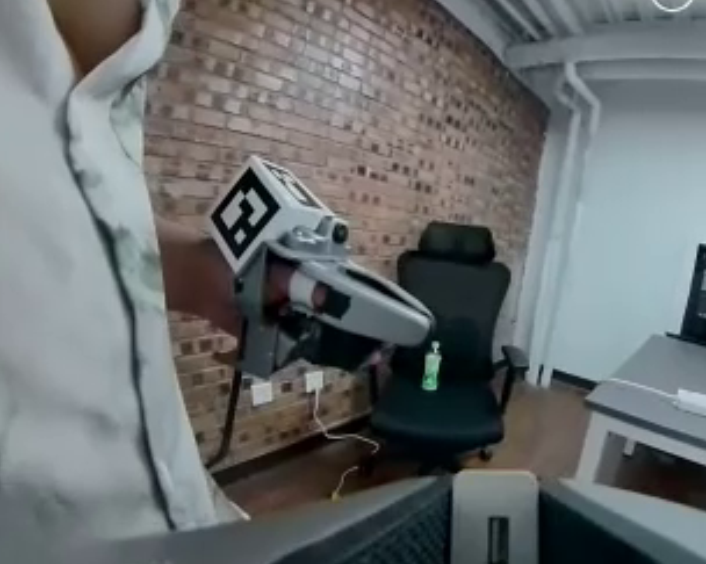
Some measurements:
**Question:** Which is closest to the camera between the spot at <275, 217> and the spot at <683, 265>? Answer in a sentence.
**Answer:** Between the spot at <275, 217> and the spot at <683, 265>, the lens is nearest to the spot at <275, 217>.

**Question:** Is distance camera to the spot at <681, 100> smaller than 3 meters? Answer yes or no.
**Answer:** yes

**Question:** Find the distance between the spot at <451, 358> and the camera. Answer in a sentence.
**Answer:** From the viewpoint of this photo, the spot at <451, 358> is 1.38 meters away.

